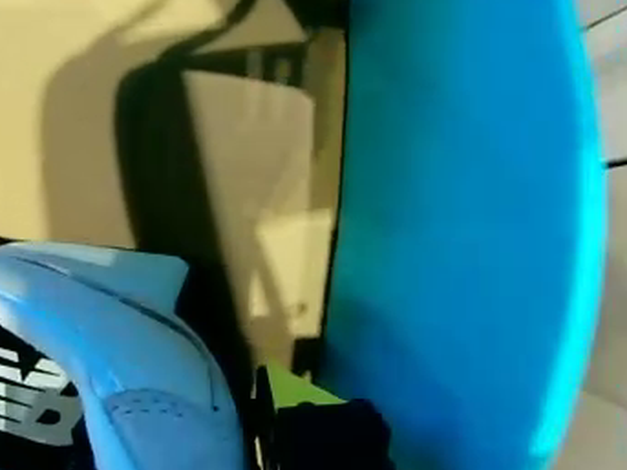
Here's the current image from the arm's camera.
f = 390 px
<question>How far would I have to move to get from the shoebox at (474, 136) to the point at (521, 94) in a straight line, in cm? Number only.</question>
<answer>2.1</answer>
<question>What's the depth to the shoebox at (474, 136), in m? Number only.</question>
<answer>0.096</answer>
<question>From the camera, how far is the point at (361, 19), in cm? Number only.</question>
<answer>17.7</answer>
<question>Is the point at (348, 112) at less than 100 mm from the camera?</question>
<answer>No</answer>
